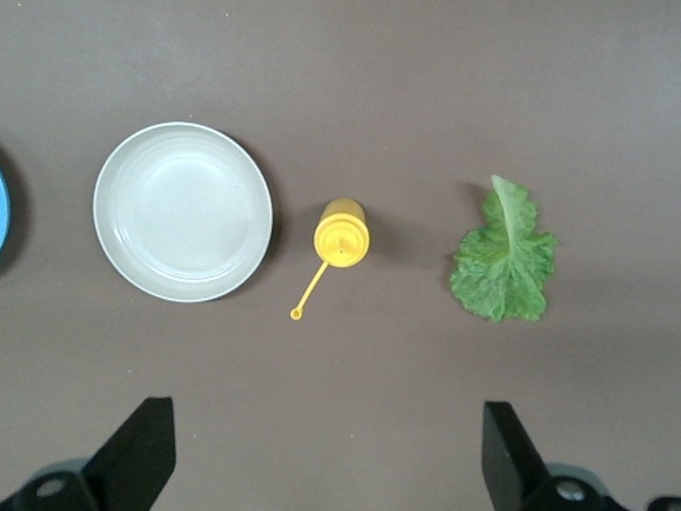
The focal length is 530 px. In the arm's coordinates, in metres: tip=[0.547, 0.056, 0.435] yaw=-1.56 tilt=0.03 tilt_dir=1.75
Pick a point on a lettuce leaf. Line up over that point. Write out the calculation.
Lettuce leaf: at (505, 265)
Spot straight below the gripper: (362, 250)
Offset right in the image ≈ 0.153 m
Offset up in the image ≈ -0.043 m
Image right, in the arm's axes = (cos(yaw), sin(yaw)) = (cos(-1.56), sin(-1.56)) = (0.011, -1.000)
Image up, in the arm's axes = (-sin(yaw), cos(yaw)) = (1.000, 0.011)
Move = offset right × image right + offset up × image up = 0.153 × (0.011, -1.000) + (-0.043) × (1.000, 0.011) = (-0.041, -0.153) m
New position = tip + move = (0.547, 0.056) + (-0.041, -0.153) = (0.506, -0.097) m
Distance to move = √((-0.041)² + (-0.153)²) = 0.158 m
Lined up already (within 0.02 m)? 0.158 ≥ 0.02, so no
